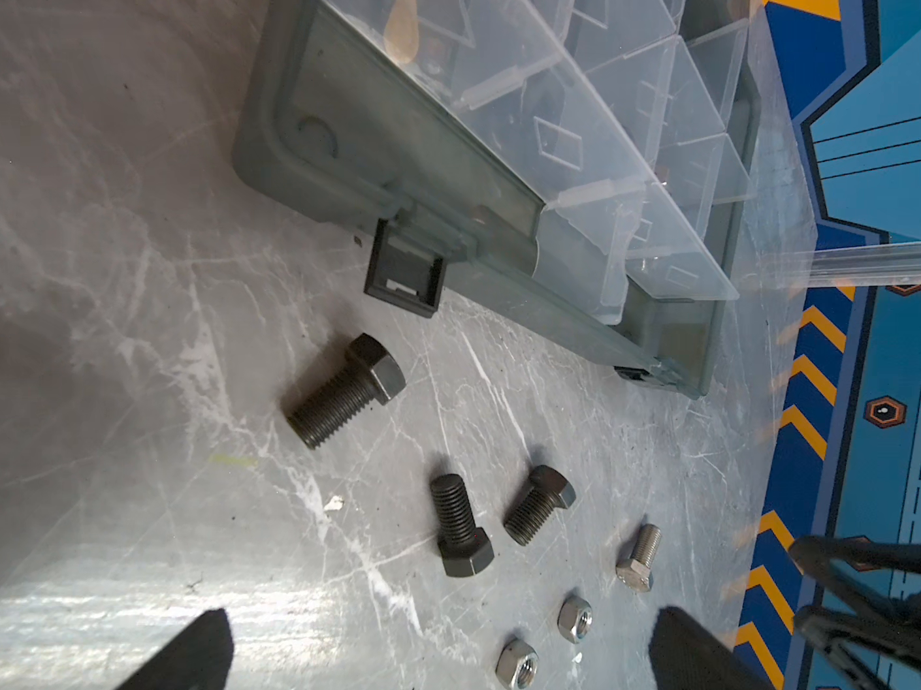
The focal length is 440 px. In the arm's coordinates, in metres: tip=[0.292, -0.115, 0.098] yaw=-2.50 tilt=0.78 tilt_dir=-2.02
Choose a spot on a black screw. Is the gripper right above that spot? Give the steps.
Black screw: at (370, 379)
Where the gripper would land: (279, 509)
Error right in the image ~ 0.024 m
Error up in the image ~ 0.044 m
Image right, in the arm's axes = (cos(yaw), sin(yaw)) = (cos(-2.50), sin(-2.50)) = (-0.801, -0.598)
Image up, in the arm's axes = (-sin(yaw), cos(yaw)) = (0.598, -0.801)
Move = error right * image right + error up * image up = 0.024 * (-0.801, -0.598) + 0.044 * (0.598, -0.801) = (0.007, -0.050) m
New position = tip + move = (0.292, -0.115) + (0.007, -0.050) = (0.299, -0.165) m
Distance to move = sqrt(0.007**2 + (-0.050)**2) = 0.050 m
Lined up (within 0.02 m)? 0.050 >= 0.02, so no
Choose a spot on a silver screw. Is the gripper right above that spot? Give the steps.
Silver screw: at (635, 566)
Where the gripper would land: (279, 509)
Error right in the image ~ 0.261 m
Error up in the image ~ -0.110 m
Image right, in the arm's axes = (cos(yaw), sin(yaw)) = (cos(-2.50), sin(-2.50)) = (-0.801, -0.598)
Image up, in the arm's axes = (-sin(yaw), cos(yaw)) = (0.598, -0.801)
Move = error right * image right + error up * image up = 0.261 * (-0.801, -0.598) + (-0.110) * (0.598, -0.801) = (-0.275, -0.068) m
New position = tip + move = (0.292, -0.115) + (-0.275, -0.068) = (0.017, -0.183) m
Distance to move = sqrt((-0.275)**2 + (-0.068)**2) = 0.283 m
Lined up (within 0.02 m)? 0.283 >= 0.02, so no
